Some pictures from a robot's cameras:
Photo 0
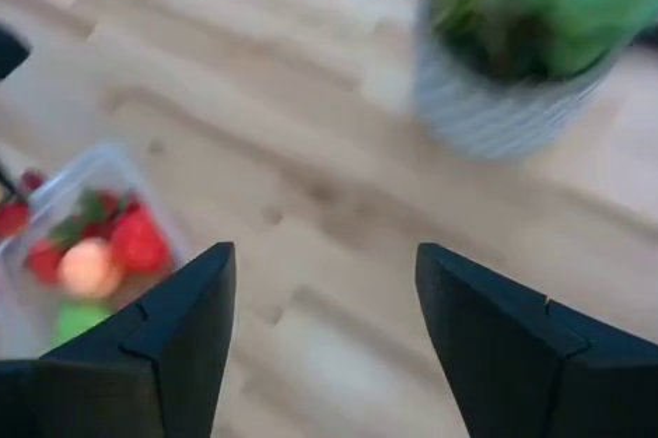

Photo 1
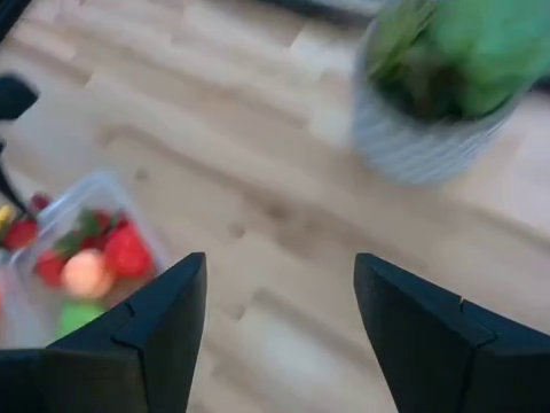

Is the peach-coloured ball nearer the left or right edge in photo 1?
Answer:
left
